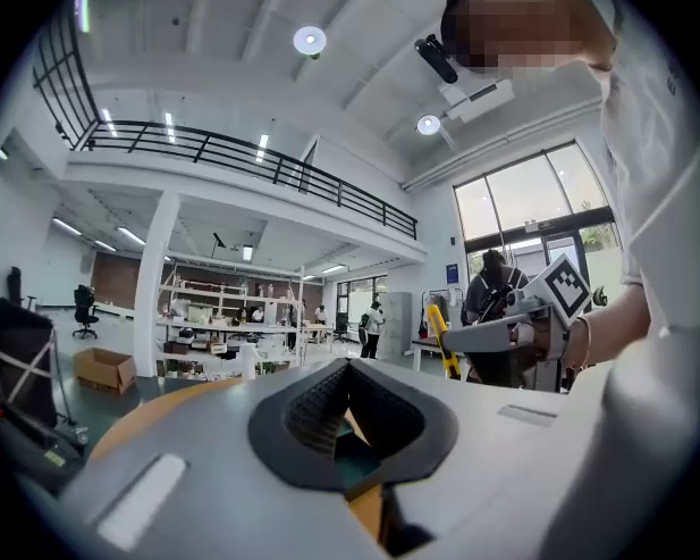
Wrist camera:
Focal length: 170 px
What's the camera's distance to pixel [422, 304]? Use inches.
162.3

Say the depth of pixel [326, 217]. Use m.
2.712

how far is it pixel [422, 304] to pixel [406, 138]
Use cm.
463.9

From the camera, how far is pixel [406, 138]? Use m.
3.864

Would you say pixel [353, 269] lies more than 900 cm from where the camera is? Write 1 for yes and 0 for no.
0

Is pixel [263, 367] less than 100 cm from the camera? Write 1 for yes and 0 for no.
0

